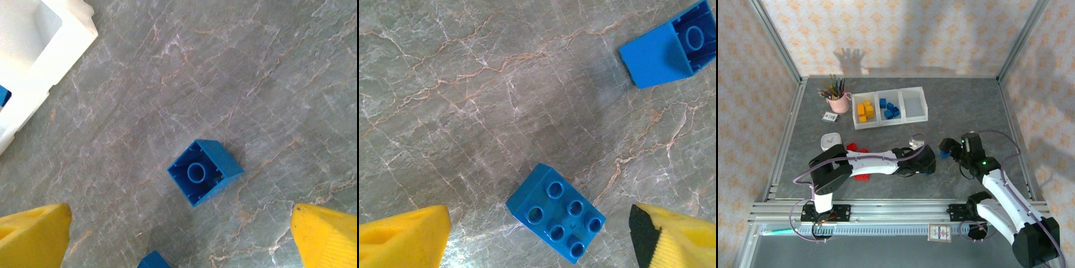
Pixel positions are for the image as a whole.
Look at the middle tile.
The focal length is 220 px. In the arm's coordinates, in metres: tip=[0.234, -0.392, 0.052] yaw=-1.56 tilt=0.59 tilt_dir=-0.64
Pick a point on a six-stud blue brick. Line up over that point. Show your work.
Six-stud blue brick: at (556, 212)
Going straight down, the gripper lands at: (524, 203)
Error right in the picture ≈ 0.017 m
Error up in the picture ≈ -0.006 m
Picture right, in the arm's axes = (cos(yaw), sin(yaw)) = (cos(-1.56), sin(-1.56)) = (0.011, -1.000)
Picture up, in the arm's axes = (-sin(yaw), cos(yaw)) = (1.000, 0.011)
Move = error right * picture right + error up * picture up = 0.017 * (0.011, -1.000) + (-0.006) * (1.000, 0.011) = (-0.006, -0.017) m
New position = tip + move = (0.234, -0.392) + (-0.006, -0.017) = (0.228, -0.409) m
Length of the move = sqrt((-0.006)^2 + (-0.017)^2) = 0.018 m
Already lined up (within 0.02 m)? 0.018 < 0.02, so yes
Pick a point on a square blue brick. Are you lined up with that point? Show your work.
Square blue brick: at (668, 49)
Going straight down, the gripper lands at: (524, 203)
Error right in the picture ≈ 0.077 m
Error up in the picture ≈ 0.079 m
Picture right, in the arm's axes = (cos(yaw), sin(yaw)) = (cos(-1.56), sin(-1.56)) = (0.011, -1.000)
Picture up, in the arm's axes = (-sin(yaw), cos(yaw)) = (1.000, 0.011)
Move = error right * picture right + error up * picture up = 0.077 * (0.011, -1.000) + 0.079 * (1.000, 0.011) = (0.080, -0.076) m
New position = tip + move = (0.234, -0.392) + (0.080, -0.076) = (0.314, -0.468) m
Length of the move = sqrt(0.080^2 + (-0.076)^2) = 0.110 m
Lined up (within 0.02 m)? 0.110 >= 0.02, so no
